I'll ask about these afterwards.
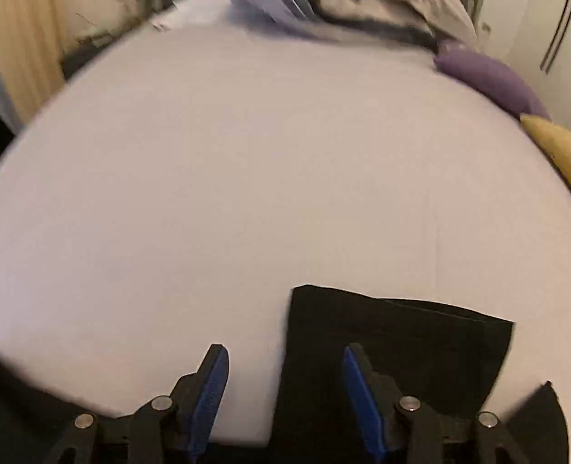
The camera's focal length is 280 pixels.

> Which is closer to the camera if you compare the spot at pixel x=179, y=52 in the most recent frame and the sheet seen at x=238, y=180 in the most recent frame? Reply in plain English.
Going with the sheet seen at x=238, y=180 in the most recent frame.
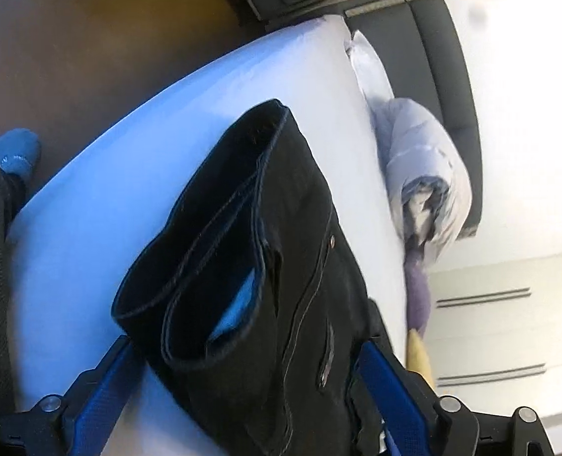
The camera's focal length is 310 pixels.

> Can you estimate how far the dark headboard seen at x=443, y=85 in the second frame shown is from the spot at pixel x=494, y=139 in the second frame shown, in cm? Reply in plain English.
roughly 61.2 cm
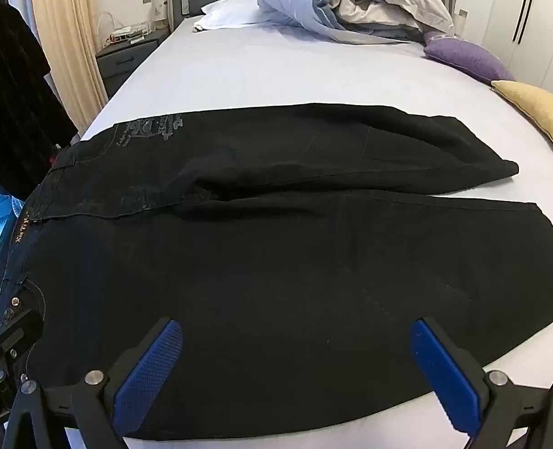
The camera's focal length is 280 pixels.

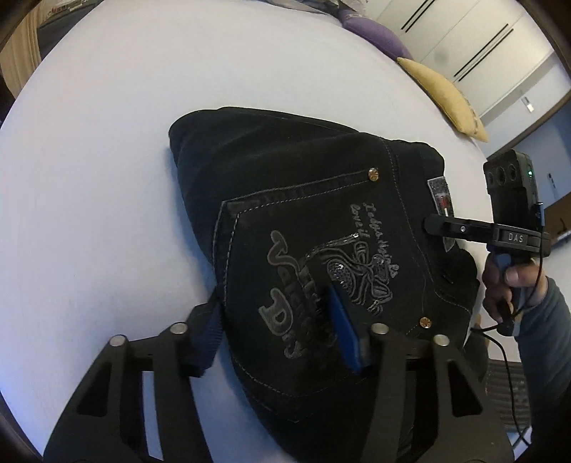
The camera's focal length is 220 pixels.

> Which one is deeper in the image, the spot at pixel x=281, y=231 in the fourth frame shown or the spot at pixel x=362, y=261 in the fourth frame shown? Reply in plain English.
The spot at pixel x=362, y=261 in the fourth frame shown is farther.
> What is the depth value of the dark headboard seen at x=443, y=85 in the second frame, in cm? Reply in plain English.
About 163.4 cm from the camera.
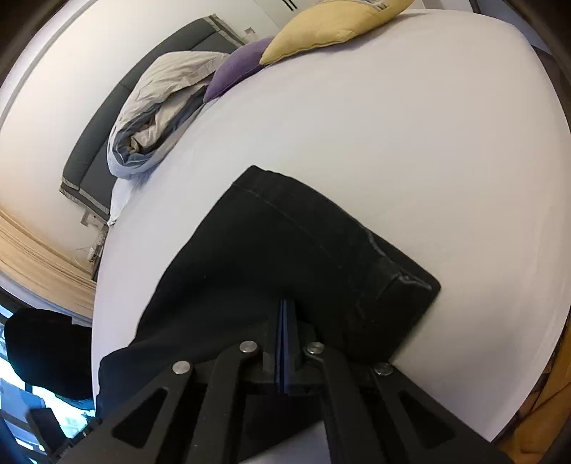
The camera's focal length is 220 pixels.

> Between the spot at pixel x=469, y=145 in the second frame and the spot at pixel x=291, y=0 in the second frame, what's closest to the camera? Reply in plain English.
The closer one is the spot at pixel x=291, y=0 in the second frame.
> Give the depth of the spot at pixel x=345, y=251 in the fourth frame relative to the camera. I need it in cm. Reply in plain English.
Estimated at 12.7 cm.
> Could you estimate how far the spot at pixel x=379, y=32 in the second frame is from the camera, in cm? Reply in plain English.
I'd estimate 152.8 cm.
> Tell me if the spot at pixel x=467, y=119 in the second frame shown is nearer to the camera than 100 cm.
No.
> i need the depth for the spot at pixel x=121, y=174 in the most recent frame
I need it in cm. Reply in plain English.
Roughly 80.6 cm.
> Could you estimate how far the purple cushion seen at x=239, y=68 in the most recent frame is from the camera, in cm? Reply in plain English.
Somewhere near 61.1 cm.
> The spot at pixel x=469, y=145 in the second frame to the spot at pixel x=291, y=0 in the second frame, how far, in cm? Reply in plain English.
It's about 149.7 cm.
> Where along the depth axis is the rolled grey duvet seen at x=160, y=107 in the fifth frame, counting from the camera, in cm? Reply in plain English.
72.7 cm, roughly.
